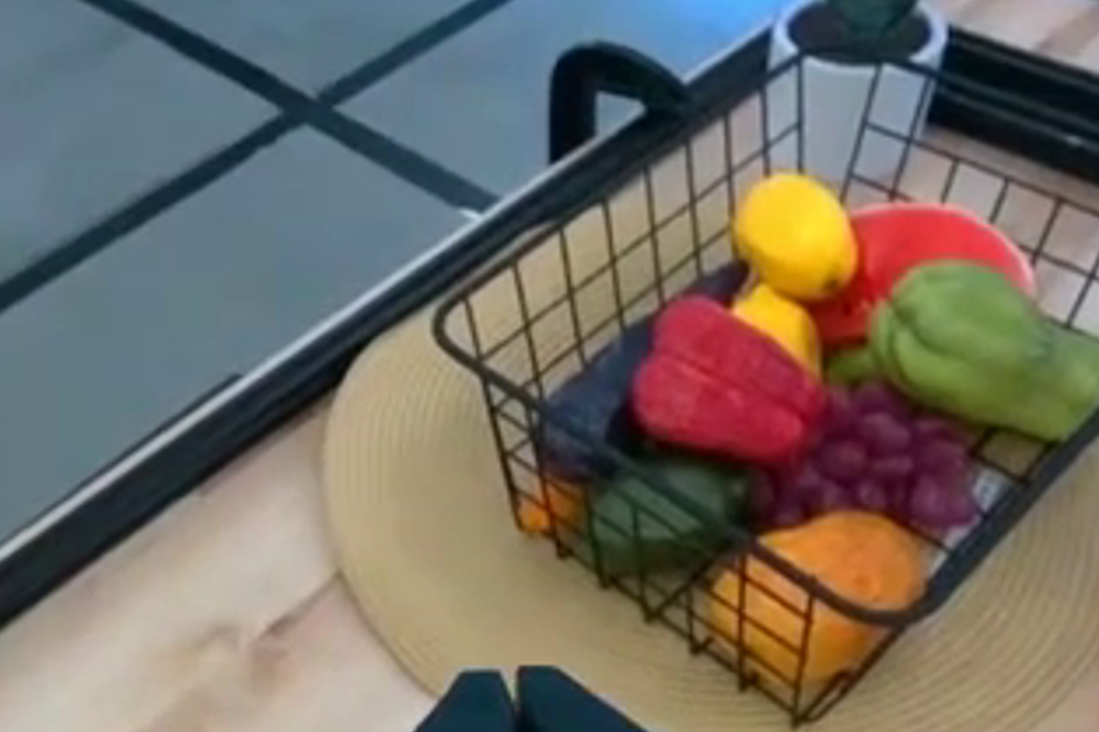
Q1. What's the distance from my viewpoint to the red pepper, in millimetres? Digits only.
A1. 460

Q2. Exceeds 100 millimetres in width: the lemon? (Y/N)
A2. N

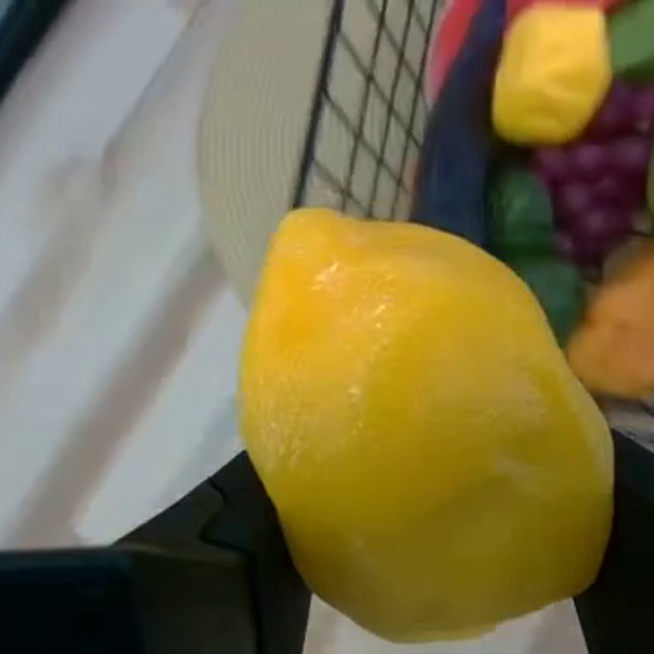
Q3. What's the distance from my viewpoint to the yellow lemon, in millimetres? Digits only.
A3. 73

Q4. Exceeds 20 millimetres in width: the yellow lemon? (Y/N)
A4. Y

